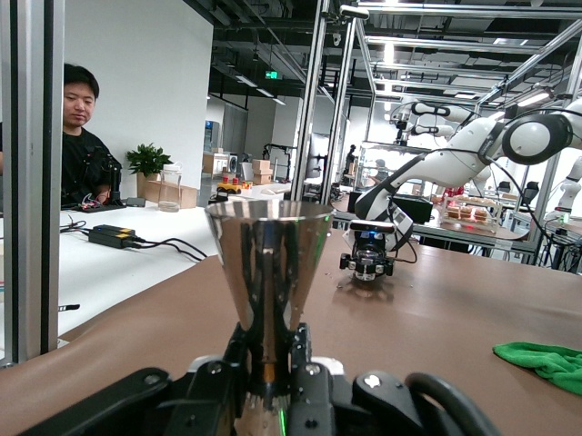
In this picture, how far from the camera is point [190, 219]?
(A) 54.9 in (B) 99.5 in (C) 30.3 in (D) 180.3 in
(A)

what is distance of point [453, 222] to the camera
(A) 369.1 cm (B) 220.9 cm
(B)

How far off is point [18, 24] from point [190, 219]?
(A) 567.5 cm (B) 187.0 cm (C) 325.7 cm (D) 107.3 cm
(D)

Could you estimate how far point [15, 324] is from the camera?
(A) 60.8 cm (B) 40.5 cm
(B)

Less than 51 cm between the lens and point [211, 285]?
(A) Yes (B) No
(B)

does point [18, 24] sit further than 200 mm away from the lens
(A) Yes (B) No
(A)

